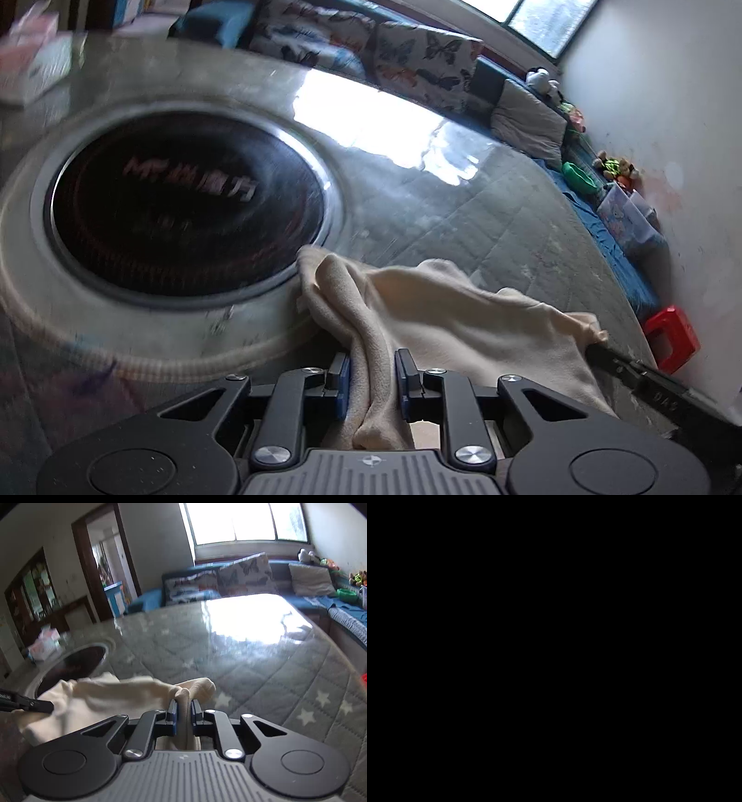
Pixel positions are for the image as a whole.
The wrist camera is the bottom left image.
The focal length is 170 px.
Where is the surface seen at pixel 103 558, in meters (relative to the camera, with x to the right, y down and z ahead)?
(-1.920, -2.502, 3.220)

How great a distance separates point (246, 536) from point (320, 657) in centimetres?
281.0

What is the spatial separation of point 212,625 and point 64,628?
290.1 cm

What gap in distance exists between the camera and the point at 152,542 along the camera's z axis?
1733 mm

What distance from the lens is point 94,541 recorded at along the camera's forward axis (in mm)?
2788

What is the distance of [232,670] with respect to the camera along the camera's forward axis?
23.6cm

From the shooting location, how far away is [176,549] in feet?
5.781

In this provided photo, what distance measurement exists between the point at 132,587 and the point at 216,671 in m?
4.612

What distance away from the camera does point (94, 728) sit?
0.232 feet

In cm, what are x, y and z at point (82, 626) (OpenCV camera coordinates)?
(-169.3, -60.6, 246.2)

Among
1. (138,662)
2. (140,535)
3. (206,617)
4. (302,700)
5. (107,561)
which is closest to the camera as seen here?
(302,700)

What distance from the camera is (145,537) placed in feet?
5.559

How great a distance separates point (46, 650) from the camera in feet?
1.636

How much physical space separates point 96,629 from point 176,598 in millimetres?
1247

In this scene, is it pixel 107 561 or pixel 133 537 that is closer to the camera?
pixel 133 537

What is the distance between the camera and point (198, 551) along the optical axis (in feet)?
7.279

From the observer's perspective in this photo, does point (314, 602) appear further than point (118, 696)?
Yes

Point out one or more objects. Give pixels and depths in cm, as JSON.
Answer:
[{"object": "garment", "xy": [110, 694], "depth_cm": 19.7}]
